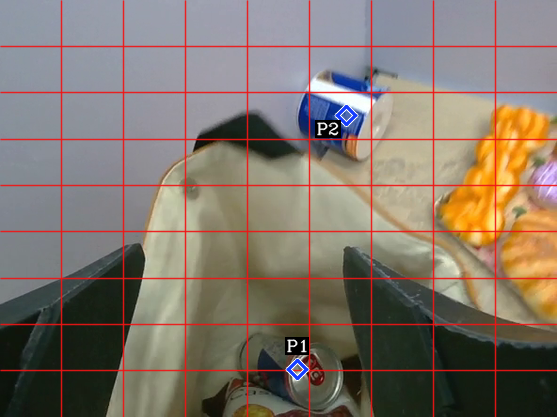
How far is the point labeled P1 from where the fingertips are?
roughly 20 centimetres
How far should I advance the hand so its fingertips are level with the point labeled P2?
roughly 32 centimetres
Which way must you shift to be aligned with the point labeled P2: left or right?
right
